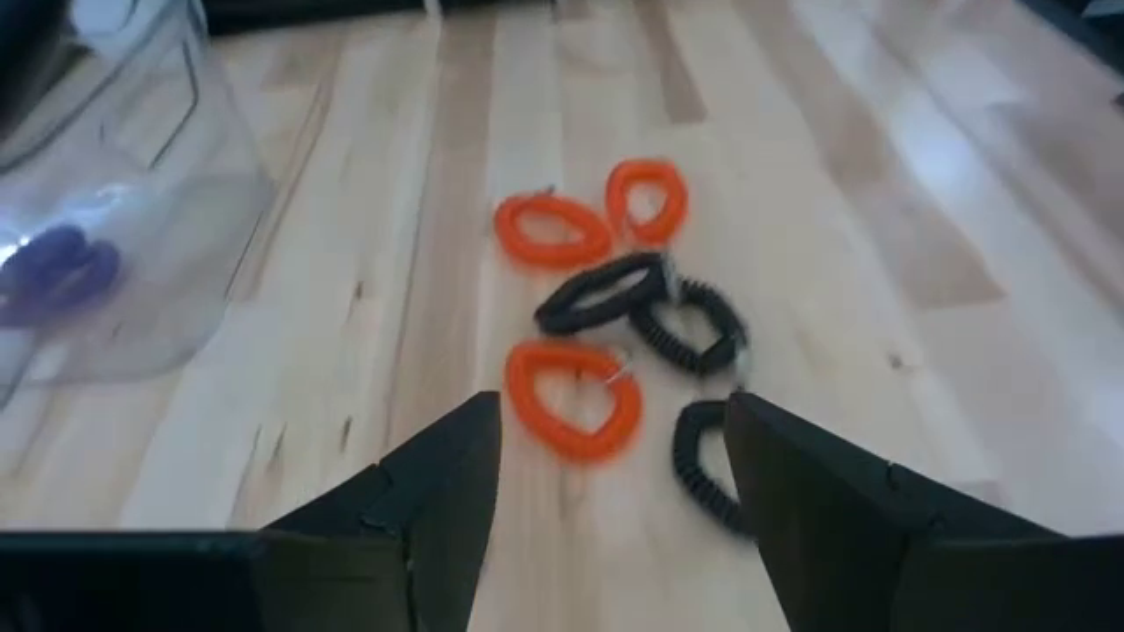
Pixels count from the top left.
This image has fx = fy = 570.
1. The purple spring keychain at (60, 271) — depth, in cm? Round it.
29 cm
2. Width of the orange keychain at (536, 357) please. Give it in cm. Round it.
5 cm
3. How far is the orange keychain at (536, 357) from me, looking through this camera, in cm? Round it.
24 cm
